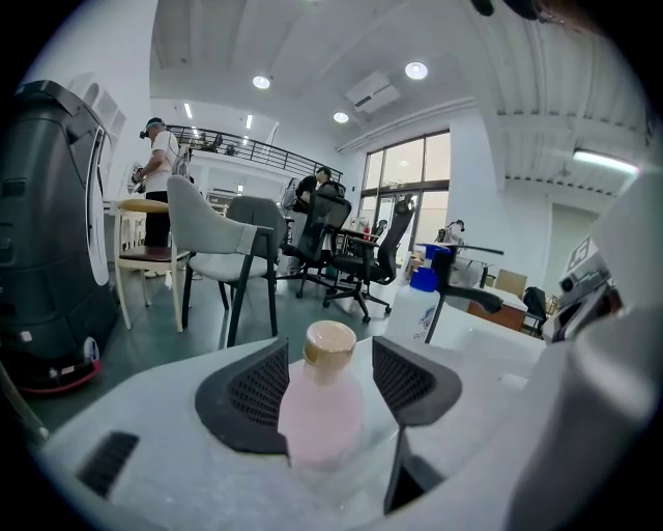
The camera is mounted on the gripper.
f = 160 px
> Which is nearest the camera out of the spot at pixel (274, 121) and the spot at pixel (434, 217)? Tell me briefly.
the spot at pixel (434, 217)
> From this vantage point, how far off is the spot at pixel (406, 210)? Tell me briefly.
Depth: 1.27 m.
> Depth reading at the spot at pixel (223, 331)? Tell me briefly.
Maybe 0.81 m.
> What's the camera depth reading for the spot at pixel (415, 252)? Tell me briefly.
It's 4.24 m away.
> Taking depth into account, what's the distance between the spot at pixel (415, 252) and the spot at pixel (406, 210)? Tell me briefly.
Straight line: 3.48 m.
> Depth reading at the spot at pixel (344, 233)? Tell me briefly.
Somewhere near 1.92 m.
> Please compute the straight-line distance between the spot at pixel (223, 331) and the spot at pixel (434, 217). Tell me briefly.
It comes to 4.98 m.
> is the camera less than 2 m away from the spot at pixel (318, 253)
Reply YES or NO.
YES
